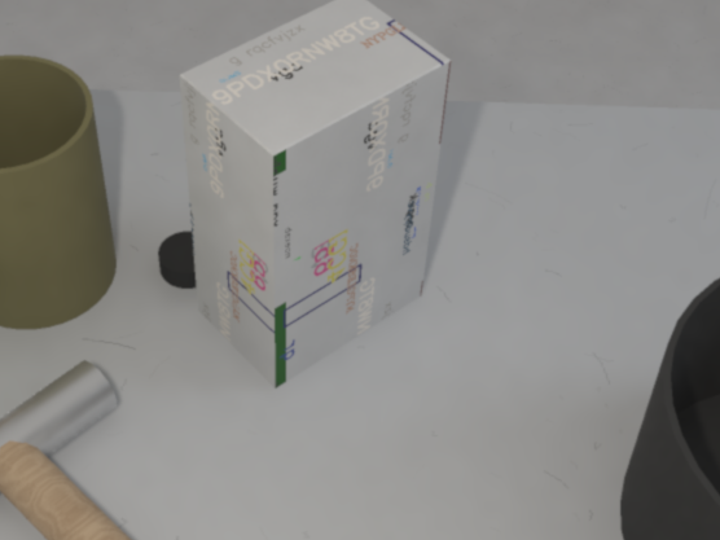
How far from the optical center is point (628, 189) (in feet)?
2.292

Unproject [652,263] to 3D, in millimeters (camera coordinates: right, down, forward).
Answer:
(154, -3, 661)

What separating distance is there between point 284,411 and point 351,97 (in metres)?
0.162

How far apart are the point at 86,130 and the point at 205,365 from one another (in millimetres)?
129

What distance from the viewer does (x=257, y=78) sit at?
0.511 m

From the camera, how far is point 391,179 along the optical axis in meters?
0.550

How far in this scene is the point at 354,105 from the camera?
0.502m

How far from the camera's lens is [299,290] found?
554 millimetres

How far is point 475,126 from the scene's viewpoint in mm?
729

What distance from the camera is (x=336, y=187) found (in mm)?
524

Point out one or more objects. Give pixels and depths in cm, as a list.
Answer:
- box (312, 180): 51.0 cm
- hammer (39, 494): 52.0 cm
- mug (11, 218): 55.3 cm

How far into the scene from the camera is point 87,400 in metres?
0.557

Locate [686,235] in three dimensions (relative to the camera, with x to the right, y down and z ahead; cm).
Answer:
(17.6, -1.9, 67.7)

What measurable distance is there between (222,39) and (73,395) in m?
1.447
